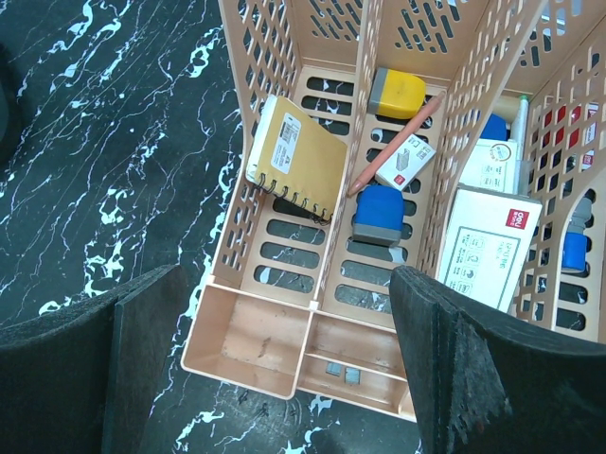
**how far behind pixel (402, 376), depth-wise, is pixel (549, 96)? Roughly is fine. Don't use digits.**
five centimetres

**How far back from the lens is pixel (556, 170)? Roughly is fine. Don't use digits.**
twenty-nine centimetres

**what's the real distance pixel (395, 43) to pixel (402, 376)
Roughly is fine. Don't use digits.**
twenty-nine centimetres

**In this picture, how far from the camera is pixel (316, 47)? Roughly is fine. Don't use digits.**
thirty-eight centimetres

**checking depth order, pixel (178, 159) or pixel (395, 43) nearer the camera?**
pixel (395, 43)

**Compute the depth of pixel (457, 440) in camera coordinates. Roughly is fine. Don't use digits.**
nine centimetres

